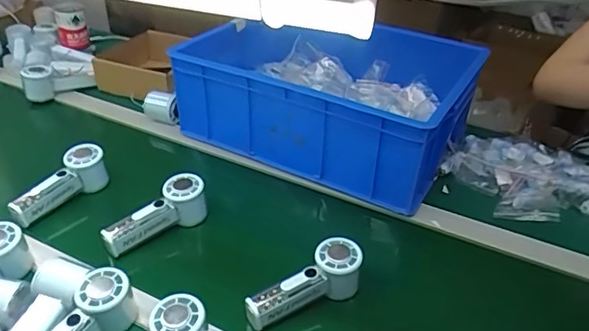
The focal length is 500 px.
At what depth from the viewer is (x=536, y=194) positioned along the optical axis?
0.774m

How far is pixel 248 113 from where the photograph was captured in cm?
83.3

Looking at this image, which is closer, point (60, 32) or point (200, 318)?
point (200, 318)

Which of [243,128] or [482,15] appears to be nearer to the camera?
[243,128]

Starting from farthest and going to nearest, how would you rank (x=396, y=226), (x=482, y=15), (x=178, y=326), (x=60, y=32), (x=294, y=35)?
(x=482, y=15) → (x=60, y=32) → (x=294, y=35) → (x=396, y=226) → (x=178, y=326)

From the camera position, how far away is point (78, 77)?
103.2 centimetres

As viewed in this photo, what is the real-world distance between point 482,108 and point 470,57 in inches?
53.88

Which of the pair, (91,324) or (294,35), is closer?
(91,324)

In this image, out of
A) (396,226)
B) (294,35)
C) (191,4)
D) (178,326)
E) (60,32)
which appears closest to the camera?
(191,4)

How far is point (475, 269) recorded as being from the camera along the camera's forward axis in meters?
0.732

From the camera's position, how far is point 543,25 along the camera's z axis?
2100 mm

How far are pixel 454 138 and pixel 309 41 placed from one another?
0.350 m

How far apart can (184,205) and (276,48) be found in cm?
44.0

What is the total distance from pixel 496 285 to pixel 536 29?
5.628 feet

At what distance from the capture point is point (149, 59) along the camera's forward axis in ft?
4.003

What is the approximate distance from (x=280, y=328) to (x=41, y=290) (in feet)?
0.909

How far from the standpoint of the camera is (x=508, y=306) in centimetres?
73.5

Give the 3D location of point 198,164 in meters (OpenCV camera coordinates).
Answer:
(-0.175, -0.002, 0.922)

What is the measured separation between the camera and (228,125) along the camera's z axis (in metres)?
0.861

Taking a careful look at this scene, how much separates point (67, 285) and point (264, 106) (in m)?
0.388

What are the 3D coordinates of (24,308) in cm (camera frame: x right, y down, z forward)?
(-30.5, 16.1, 57.0)

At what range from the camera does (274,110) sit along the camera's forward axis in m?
0.799

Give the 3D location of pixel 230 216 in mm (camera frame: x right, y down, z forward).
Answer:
(-118, 94, 930)
